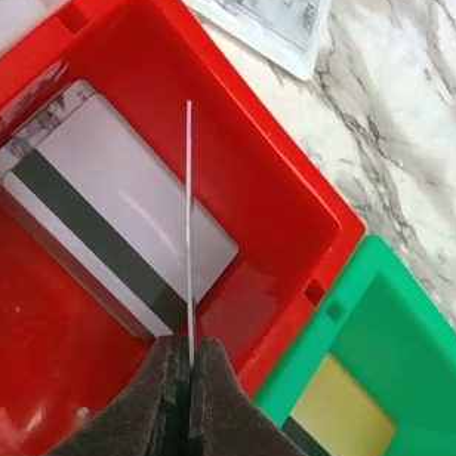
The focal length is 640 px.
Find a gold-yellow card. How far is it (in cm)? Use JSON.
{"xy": [341, 413], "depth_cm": 28.9}
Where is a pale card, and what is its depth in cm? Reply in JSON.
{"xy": [111, 213], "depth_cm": 23.9}
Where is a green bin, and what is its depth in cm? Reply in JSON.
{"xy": [415, 354], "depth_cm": 24.9}
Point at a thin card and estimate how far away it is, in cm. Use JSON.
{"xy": [190, 236], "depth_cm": 25.3}
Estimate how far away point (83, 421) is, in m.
0.245
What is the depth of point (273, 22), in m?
0.311
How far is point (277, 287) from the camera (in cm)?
22.1
